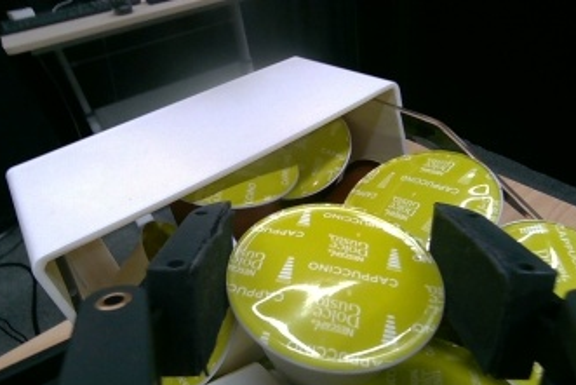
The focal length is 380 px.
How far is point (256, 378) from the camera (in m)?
0.10
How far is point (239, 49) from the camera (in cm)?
168.1
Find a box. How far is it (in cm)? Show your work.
Position in the image: (108, 178)
Endpoints: (28, 250), (375, 76)
Size in the image = √((375 - 28)² + (250 - 76)²) = 388 px
True size ≈ 13.4 cm
Distance = focal length · true size / size in the image = 380 · 13.4 / 388 = 13.1 cm
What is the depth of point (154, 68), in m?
1.62
